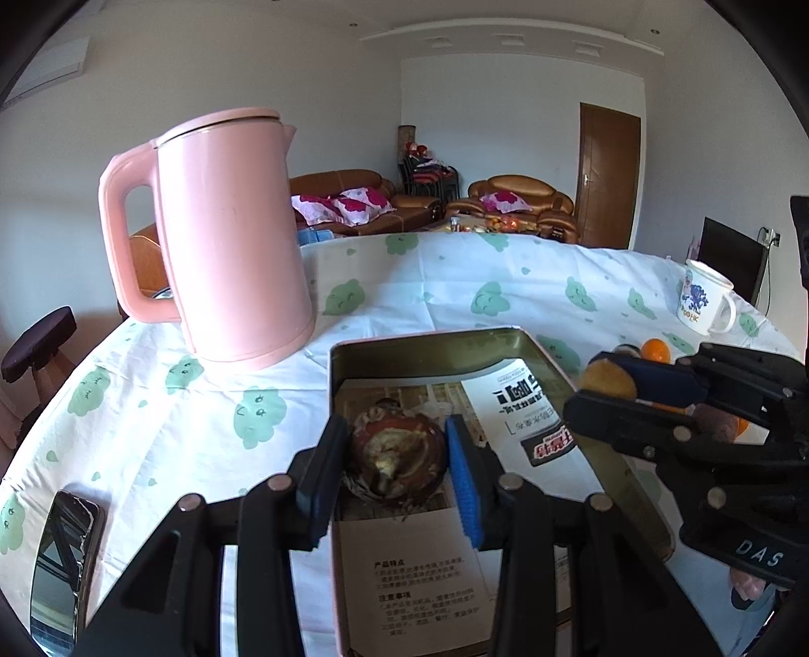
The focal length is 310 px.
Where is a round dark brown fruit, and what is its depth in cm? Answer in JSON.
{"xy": [397, 459], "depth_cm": 9.7}
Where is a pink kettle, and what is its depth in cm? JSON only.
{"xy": [217, 179], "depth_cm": 18.1}
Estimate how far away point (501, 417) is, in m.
0.210
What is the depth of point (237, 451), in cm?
18.6
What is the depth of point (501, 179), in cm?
334.7
